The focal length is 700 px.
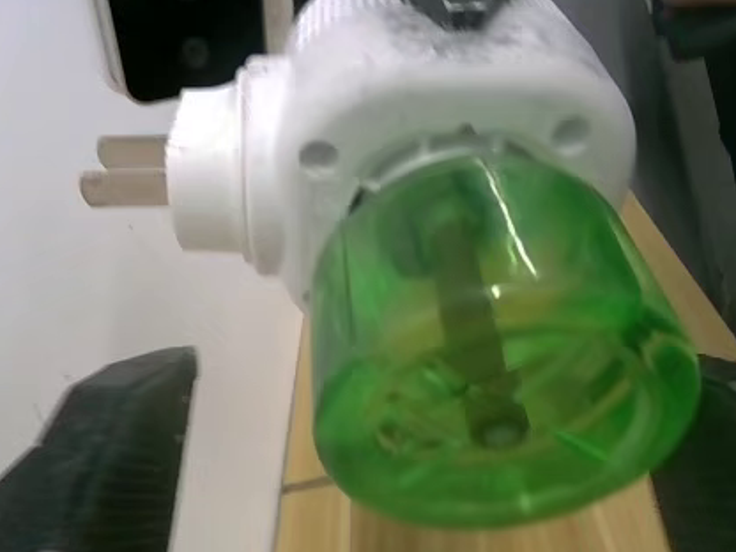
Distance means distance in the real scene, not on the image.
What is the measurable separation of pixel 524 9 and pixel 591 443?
0.199 ft

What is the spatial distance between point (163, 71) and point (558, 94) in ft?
0.40

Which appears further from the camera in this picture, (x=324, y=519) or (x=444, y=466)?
(x=324, y=519)

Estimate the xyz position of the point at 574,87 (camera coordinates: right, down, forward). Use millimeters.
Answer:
(27, -25, 95)

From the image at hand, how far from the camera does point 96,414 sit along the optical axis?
0.242ft

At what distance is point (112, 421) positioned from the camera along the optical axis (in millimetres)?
73

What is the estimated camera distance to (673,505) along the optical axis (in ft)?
0.28

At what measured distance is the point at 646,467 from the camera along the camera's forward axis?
0.08 m

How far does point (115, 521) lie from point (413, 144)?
0.195ft

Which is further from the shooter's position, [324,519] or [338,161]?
[324,519]

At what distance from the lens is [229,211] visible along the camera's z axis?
10.8 cm

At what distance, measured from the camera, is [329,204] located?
3.97 inches

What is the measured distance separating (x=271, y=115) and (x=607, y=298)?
56 millimetres

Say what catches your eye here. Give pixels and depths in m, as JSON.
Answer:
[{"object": "bottle", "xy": [505, 365], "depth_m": 0.076}]

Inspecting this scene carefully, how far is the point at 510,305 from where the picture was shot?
0.254 feet

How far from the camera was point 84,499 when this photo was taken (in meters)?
0.06

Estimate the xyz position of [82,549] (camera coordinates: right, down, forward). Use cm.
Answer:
(-2.6, 2.4, 6.1)

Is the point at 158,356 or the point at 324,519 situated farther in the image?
the point at 324,519
